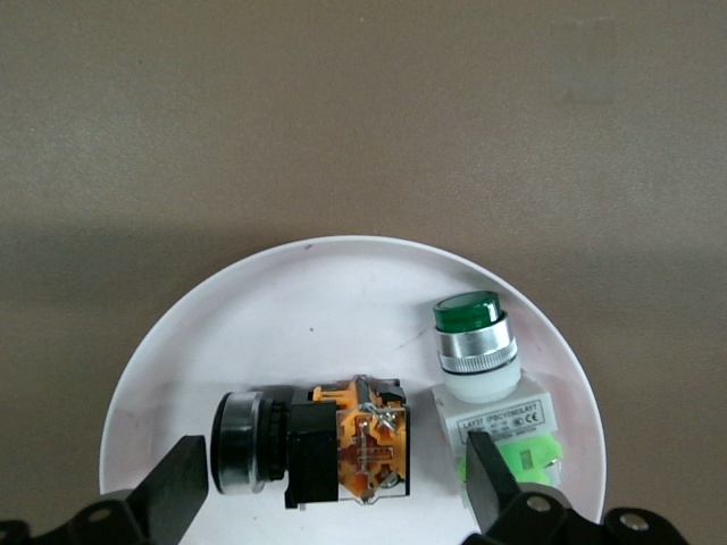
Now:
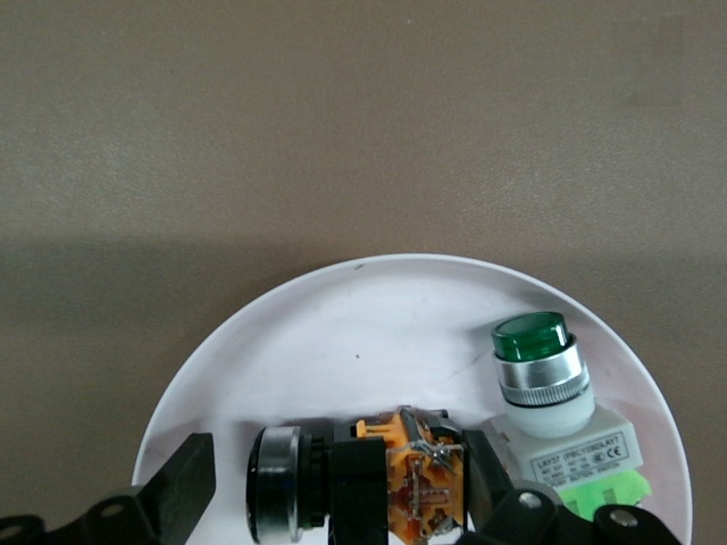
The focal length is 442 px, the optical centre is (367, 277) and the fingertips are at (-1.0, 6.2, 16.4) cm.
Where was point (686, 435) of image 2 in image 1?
[605, 407]
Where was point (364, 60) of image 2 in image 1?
[319, 55]
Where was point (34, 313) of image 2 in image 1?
[13, 285]
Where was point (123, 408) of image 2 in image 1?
[95, 372]
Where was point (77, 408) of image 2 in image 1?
[53, 372]
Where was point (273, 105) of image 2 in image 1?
[235, 95]
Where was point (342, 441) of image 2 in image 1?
[298, 404]
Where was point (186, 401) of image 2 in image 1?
[153, 367]
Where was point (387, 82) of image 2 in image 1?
[341, 76]
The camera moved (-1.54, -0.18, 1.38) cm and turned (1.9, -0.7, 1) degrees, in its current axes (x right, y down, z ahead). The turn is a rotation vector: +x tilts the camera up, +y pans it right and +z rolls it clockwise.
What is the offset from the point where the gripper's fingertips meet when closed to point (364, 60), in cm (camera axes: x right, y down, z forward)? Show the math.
Same point in image 1: (319, 55)
Lens distortion: small
With the camera's turn undone = (319, 55) rotated by (-1.9, 0.7, -1) degrees = (321, 74)
Parallax in x = 321 - 364 = -43 px
Pixels from centre = 321 - 367 = -46 px
Depth = (focal length * move right - pixels from centre * move ahead) / parallax = (442 * (-1.54) - (-46) * 1.38) / (-43) = (-680.68 - (-63.48)) / (-43) = -617.2 / (-43) = 14.4 cm
Right of the camera = (x - centre x) * depth / focal length = (364 - 367) * 14.4 / 442 = -0.1 cm
Down from the camera = (y - centre y) * depth / focal length = (60 - 277) * 14.4 / 442 = -7.1 cm
From the fingertips = (right, down, depth) - fingertips = (-0.1, -7.1, 14.4) - (-1.0, 6.2, 16.4) = (0.9, -13.3, -2.0) cm
Is that point where the fingertips would close? no
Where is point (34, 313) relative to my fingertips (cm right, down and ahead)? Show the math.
Same point in image 1: (13, 285)
Lens distortion: small, but the parallax is too slight for a reliable depth
Depth ~ 15.4 cm
Right of the camera = (x - centre x) * depth / focal length = (34 - 367) * 15.4 / 442 = -11.6 cm
Down from the camera = (y - centre y) * depth / focal length = (313 - 277) * 15.4 / 442 = 1.3 cm
From the fingertips = (right, down, depth) - fingertips = (-11.6, 1.3, 15.4) - (-1.0, 6.2, 16.4) = (-10.6, -4.9, -1.0) cm
Is that point where the fingertips would close? no
